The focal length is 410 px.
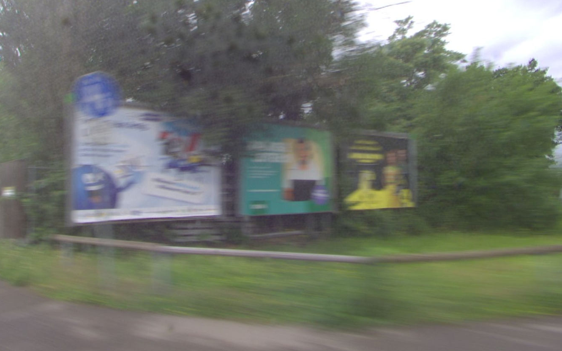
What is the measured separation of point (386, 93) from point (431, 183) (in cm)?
1226

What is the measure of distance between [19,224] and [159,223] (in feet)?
9.77

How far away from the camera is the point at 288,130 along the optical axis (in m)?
12.3

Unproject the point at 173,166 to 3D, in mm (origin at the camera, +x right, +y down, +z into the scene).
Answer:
(-2615, -217, 9784)

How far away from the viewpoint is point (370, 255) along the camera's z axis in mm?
9184

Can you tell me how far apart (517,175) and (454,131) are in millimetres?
2996

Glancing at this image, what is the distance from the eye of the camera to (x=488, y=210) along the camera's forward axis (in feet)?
50.2

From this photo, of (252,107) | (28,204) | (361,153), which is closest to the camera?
(28,204)

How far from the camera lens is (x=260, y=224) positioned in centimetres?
1317

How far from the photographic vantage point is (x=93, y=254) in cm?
820

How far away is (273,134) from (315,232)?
3.37 m

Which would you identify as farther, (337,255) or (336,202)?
(336,202)

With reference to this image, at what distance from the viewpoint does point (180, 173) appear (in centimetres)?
989

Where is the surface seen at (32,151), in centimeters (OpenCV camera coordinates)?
(-577, -53, 905)

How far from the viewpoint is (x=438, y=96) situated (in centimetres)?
1721

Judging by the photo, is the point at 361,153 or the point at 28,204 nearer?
the point at 28,204

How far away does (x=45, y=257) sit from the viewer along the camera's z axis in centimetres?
660

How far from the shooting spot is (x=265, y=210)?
11634mm

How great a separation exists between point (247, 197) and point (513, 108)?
12.1 metres

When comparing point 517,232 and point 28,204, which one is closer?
point 28,204

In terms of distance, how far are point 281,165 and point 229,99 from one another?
3.16 m

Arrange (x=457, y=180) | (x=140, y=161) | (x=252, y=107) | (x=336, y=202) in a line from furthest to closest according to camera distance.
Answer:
(x=457, y=180)
(x=336, y=202)
(x=252, y=107)
(x=140, y=161)

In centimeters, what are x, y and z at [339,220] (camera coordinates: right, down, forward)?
(179, 135, 1329)
